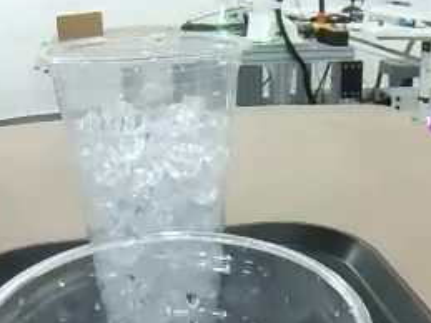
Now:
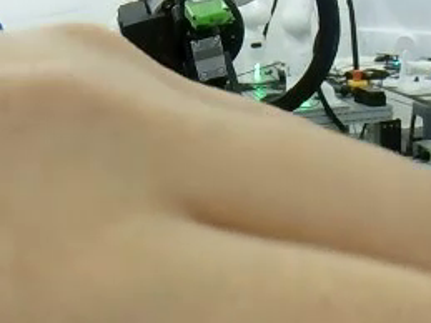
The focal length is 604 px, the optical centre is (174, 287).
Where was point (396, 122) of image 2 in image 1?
[358, 64]
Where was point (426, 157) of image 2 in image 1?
[388, 103]
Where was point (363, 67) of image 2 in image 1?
[328, 12]
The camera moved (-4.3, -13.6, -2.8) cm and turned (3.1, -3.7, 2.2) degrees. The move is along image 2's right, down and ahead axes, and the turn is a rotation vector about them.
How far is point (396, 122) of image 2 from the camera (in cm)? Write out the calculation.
In image 1: (358, 64)
Lens distortion: too large to triangulate
Depth by eye ≈ 212.0 cm
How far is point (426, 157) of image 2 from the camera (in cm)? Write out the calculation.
In image 1: (388, 103)
Lens distortion: too large to triangulate
Depth by eye ≈ 236.6 cm
